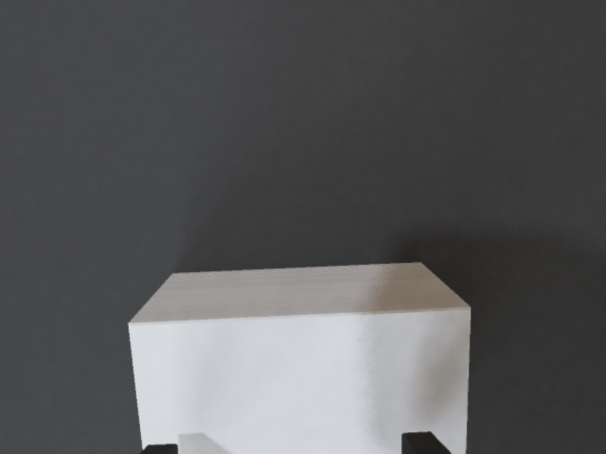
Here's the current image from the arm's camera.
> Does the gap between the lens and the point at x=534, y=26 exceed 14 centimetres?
nope
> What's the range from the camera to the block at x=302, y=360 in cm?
8.1
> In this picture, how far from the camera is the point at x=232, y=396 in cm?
8.2
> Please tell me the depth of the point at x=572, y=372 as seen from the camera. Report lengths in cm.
11.9
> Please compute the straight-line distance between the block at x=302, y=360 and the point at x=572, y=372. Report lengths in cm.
8.1
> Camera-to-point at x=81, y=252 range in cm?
10.9
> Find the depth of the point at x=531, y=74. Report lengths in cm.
10.4
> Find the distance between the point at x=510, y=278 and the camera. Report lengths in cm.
11.3
